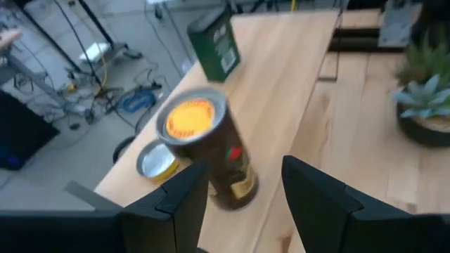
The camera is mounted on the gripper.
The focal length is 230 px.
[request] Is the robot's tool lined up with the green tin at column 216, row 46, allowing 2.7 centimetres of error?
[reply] no
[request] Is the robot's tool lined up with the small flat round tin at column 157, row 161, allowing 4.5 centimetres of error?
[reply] no
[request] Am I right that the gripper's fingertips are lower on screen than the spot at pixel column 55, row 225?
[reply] No.
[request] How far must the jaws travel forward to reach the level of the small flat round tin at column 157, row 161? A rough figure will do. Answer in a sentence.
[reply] The approach-axis offset between the TCP and the small flat round tin at column 157, row 161 is 13 centimetres.
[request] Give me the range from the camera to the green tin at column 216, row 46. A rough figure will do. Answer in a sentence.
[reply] The distance from the camera to the green tin at column 216, row 46 is 29 centimetres.
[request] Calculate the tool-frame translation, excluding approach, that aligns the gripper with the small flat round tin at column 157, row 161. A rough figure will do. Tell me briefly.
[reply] Move the gripper 9 centimetres left and 6 centimetres down.
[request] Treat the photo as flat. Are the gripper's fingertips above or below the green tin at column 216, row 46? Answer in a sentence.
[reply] The gripper's fingertips appear below the green tin at column 216, row 46 in the photo.
